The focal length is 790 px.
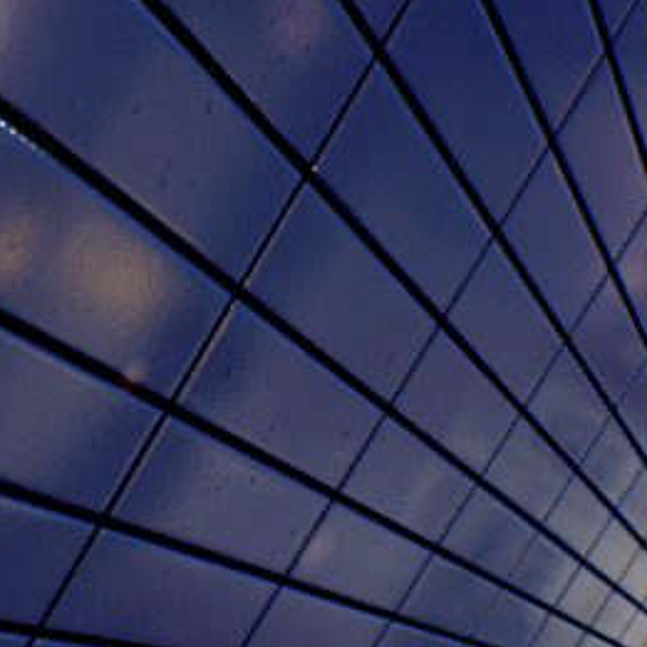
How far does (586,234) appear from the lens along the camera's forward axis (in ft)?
8.81

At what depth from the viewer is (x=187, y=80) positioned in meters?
1.42

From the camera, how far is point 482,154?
213 cm

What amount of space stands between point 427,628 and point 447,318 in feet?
4.36

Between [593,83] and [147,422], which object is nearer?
[147,422]

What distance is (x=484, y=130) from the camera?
82.7 inches

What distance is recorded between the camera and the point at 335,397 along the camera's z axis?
2.03m

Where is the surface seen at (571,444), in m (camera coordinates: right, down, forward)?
(0.95, 0.50, 3.25)

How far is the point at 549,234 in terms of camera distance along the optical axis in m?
2.52

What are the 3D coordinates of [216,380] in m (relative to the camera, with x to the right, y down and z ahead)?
(-0.24, 0.13, 1.70)

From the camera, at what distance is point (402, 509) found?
8.12ft

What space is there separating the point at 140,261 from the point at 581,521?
2.86 metres

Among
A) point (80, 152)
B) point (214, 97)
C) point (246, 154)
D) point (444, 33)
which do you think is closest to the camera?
point (80, 152)

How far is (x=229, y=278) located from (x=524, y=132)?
0.99 metres

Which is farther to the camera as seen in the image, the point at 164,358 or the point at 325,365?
the point at 325,365

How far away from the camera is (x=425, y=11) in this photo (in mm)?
1805

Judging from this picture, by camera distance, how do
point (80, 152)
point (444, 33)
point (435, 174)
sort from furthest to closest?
1. point (435, 174)
2. point (444, 33)
3. point (80, 152)

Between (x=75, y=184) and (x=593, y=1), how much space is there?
1520 mm

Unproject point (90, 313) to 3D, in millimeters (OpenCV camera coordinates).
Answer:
(-424, -14, 1406)

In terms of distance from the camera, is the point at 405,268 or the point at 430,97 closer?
the point at 430,97

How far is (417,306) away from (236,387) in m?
0.61

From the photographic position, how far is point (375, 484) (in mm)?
2306

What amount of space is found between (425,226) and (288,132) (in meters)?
0.55
